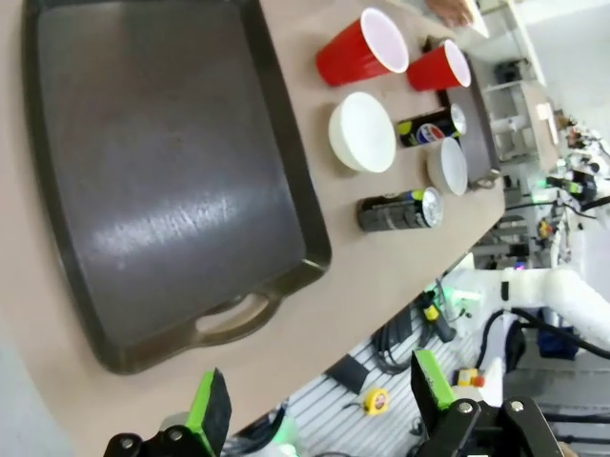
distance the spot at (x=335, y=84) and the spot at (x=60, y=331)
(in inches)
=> I'd say 18.9in.
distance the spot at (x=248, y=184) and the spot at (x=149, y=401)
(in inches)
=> I'd say 10.4in.
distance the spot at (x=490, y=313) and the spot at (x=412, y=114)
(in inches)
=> I'd say 24.1in.
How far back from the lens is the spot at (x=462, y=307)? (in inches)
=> It's 35.1in away.
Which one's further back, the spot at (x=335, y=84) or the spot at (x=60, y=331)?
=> Farther: the spot at (x=335, y=84)
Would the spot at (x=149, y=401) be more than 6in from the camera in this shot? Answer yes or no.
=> yes
